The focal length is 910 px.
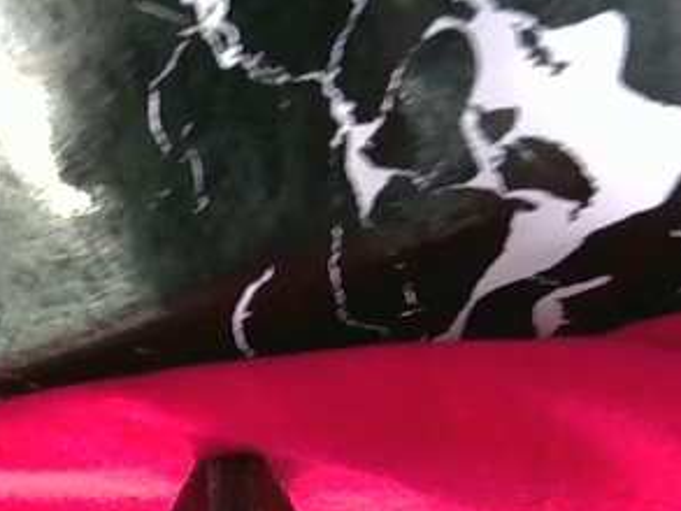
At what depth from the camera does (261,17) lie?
9.6 cm

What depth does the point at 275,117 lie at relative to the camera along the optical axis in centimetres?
10.4

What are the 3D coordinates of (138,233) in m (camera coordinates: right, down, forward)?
(-0.025, -0.003, 0.113)

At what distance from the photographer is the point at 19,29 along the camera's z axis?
0.093m

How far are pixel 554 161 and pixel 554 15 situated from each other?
19 mm

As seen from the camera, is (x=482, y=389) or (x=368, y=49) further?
(x=482, y=389)

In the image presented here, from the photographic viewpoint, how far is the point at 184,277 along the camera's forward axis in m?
0.119

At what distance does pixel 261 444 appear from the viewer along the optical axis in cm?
12.4

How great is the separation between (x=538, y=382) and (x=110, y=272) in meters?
0.059

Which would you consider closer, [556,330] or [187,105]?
[187,105]

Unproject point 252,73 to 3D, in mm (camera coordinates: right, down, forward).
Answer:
(-10, -19, 100)

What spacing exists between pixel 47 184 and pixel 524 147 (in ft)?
0.185

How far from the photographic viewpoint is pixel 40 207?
108mm

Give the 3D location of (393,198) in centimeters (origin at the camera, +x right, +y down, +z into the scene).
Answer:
(0.6, -0.7, 11.4)

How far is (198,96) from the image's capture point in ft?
0.332

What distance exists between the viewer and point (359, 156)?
0.109m

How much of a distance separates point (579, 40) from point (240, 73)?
1.43 inches

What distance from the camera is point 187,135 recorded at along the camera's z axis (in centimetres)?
10.4

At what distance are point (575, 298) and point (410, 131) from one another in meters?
0.039

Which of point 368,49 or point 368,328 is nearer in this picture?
point 368,49

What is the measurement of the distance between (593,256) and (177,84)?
6.0cm
